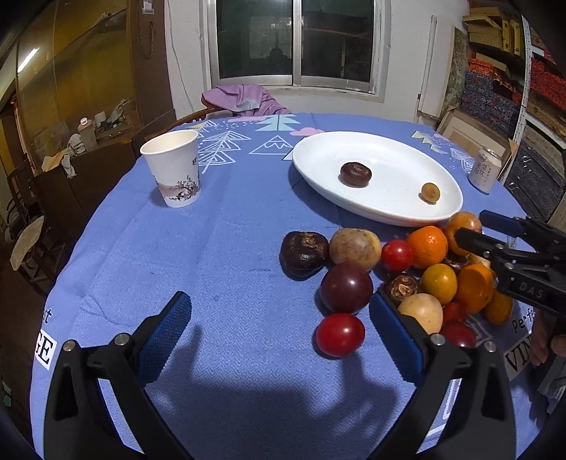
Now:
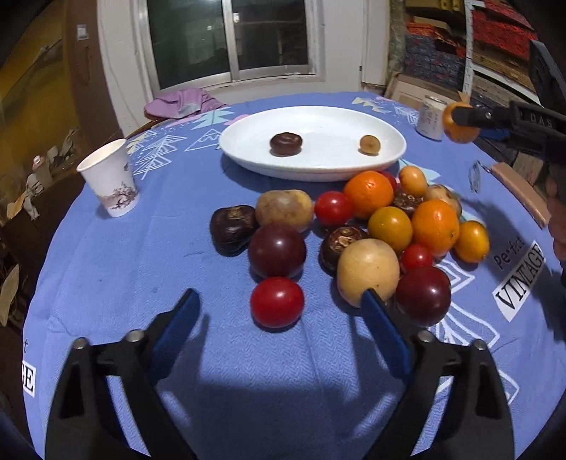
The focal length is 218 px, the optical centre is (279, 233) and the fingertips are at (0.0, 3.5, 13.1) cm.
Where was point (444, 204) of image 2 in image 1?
[485, 269]
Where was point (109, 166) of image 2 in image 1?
[177, 157]
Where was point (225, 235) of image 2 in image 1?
[299, 261]
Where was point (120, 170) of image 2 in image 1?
[188, 164]
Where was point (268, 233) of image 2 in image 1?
[343, 271]
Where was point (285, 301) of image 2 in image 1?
[350, 337]
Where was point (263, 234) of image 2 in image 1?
[339, 271]
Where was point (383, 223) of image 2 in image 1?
[437, 279]
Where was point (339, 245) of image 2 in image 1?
[398, 292]
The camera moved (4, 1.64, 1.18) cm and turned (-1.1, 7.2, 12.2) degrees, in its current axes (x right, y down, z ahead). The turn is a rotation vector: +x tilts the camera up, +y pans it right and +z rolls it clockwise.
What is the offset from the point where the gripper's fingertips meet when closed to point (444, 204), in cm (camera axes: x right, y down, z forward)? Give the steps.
Match in image 1: (485, 269)
Lens distortion: too large to triangulate
Depth by eye: about 13.8 cm
Right of the camera: about 13.3 cm
Down from the camera: about -2.3 cm
From the fingertips = (right, down, depth) - fingertips = (13.3, -2.3, 13.8) - (0.0, 3.5, 13.1) = (13.3, -5.8, 0.7) cm
Is that point where the fingertips would close? no
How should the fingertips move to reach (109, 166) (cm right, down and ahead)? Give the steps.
Match in image 1: (177, 157)
Lens distortion: too large to triangulate
Depth by eye: about 18.1 cm
Right of the camera: about -19.2 cm
Down from the camera: about -7.6 cm
From the fingertips = (right, down, depth) - fingertips = (-19.2, -7.6, 18.1) - (0.0, 3.5, 13.1) = (-19.2, -11.1, 5.0) cm
Is that point where the fingertips would close? no
